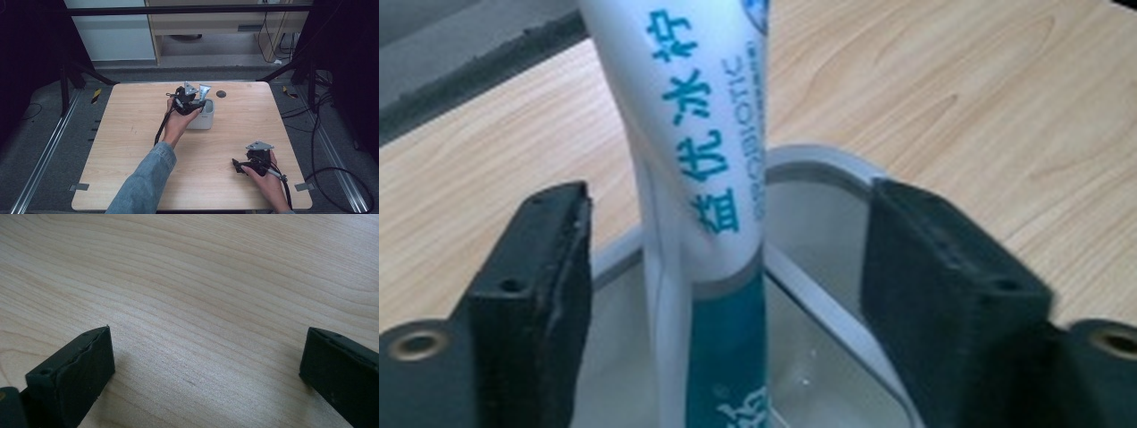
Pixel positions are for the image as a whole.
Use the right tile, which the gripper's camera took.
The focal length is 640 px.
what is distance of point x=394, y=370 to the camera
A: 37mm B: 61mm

B

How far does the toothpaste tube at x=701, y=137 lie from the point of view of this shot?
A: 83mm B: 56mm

A

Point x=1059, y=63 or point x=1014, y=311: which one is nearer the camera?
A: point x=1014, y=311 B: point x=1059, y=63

A

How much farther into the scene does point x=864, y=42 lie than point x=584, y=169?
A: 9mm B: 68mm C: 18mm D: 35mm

B

